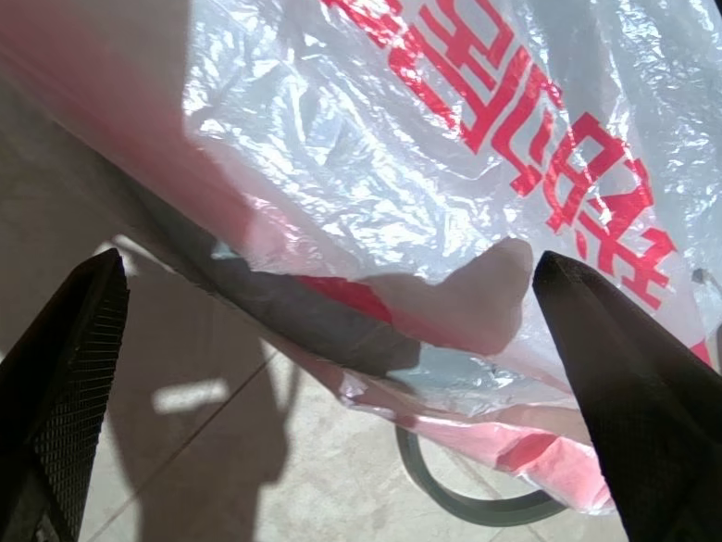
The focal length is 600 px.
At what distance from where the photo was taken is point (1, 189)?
366 mm

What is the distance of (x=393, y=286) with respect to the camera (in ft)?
0.41

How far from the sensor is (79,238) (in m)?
0.39

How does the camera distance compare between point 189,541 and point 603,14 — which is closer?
point 603,14

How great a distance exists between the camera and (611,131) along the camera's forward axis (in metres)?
0.14

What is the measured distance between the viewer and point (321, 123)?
0.11 meters

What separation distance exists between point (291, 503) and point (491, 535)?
8.72 inches

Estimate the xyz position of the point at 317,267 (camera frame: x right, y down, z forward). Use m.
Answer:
(-0.009, -0.001, 0.120)

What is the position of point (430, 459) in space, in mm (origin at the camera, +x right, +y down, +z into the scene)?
(63, 175, 561)

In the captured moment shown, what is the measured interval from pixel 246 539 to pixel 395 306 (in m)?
0.45

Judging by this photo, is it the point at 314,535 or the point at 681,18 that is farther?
the point at 314,535

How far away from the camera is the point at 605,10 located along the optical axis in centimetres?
13.0

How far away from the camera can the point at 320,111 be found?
0.358ft

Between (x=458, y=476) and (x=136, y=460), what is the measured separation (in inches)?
11.80

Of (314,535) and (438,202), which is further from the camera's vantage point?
(314,535)

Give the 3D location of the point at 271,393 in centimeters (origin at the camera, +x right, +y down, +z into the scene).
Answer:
(-7.4, 10.0, 48.2)

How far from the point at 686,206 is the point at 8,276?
39.0 cm

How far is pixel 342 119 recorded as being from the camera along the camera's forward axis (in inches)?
4.35

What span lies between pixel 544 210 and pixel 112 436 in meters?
0.40

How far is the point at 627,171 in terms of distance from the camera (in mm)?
138

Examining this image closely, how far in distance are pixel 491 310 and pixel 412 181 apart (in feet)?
0.12
